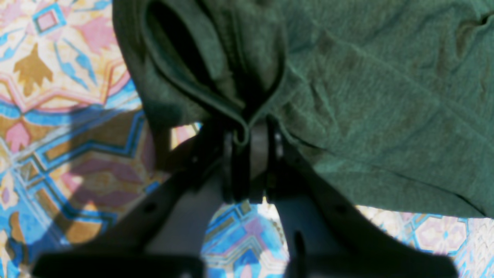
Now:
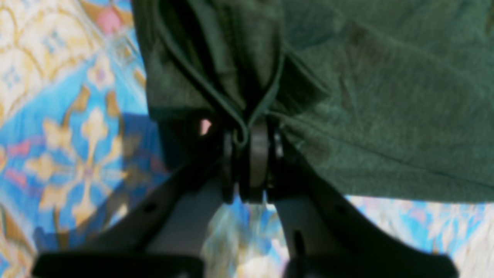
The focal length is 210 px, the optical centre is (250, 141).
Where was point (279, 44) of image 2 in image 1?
moved
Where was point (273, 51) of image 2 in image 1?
moved
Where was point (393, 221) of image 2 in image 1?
out of view
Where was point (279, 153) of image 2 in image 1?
on the gripper
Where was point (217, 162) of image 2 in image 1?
on the gripper
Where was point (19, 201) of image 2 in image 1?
out of view
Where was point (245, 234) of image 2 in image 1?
out of view
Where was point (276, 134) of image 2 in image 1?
on the gripper
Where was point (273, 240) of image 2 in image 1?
out of view
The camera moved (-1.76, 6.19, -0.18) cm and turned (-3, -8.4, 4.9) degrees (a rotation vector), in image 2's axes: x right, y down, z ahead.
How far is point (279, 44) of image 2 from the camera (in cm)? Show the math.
Match in image 1: it moved, so can't triangulate
Depth ≈ 10.9 cm
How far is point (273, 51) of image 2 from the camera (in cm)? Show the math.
Match in image 1: it moved, so can't triangulate
Depth ≈ 10.8 cm
